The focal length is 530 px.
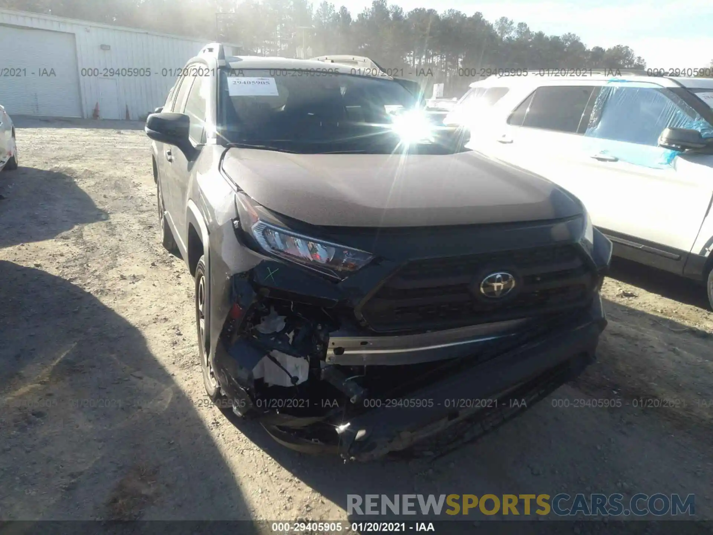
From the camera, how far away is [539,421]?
9.66 ft

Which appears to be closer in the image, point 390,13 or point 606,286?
point 606,286

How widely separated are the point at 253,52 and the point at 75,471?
33856mm

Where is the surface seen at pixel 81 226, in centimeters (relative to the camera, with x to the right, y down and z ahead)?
(-306, -45, 593)

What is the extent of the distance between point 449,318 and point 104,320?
2743 millimetres

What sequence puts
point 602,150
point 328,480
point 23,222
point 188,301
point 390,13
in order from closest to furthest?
point 328,480, point 188,301, point 602,150, point 23,222, point 390,13

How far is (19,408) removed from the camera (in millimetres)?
2803

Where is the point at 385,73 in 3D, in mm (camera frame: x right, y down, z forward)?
(249, -1657, 4555)

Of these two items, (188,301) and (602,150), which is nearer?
(188,301)

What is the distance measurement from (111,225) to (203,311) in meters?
3.96

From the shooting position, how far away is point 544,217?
236 centimetres

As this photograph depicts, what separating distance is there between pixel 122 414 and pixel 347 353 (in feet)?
5.03

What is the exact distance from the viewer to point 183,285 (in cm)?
447

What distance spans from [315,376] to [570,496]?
4.40 ft

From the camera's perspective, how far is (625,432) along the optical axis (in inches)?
112

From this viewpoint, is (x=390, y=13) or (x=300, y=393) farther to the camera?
(x=390, y=13)

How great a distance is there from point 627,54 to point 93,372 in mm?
28037

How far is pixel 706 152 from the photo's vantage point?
13.8 ft

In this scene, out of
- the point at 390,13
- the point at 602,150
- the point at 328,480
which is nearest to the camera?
the point at 328,480

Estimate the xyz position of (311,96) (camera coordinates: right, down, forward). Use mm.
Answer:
(-308, -1157, 3609)

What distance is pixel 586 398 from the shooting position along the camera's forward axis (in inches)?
124

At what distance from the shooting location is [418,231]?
2.11m

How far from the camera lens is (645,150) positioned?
4.64 meters
